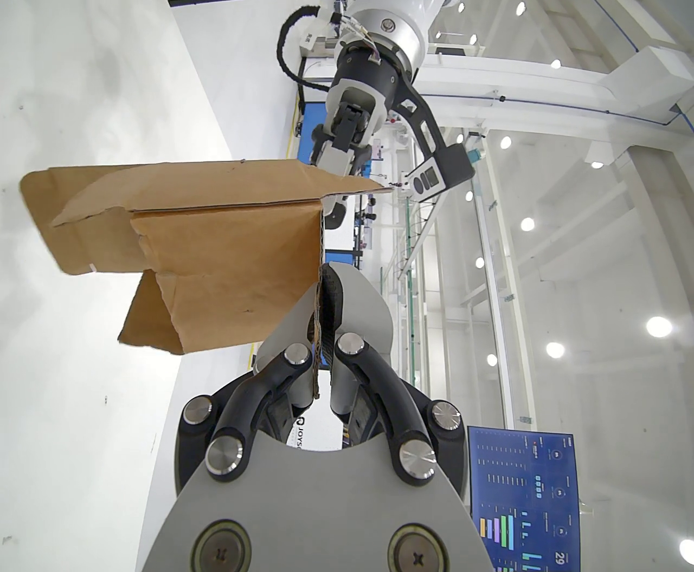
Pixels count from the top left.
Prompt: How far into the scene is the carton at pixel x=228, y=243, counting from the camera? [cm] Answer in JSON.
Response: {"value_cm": 11.2}

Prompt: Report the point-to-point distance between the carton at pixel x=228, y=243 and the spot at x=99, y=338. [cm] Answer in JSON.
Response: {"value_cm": 32.3}

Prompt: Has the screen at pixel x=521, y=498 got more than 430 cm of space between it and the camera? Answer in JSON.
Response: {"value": false}

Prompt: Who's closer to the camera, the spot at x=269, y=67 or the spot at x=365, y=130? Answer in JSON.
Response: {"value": "spot at x=365, y=130"}

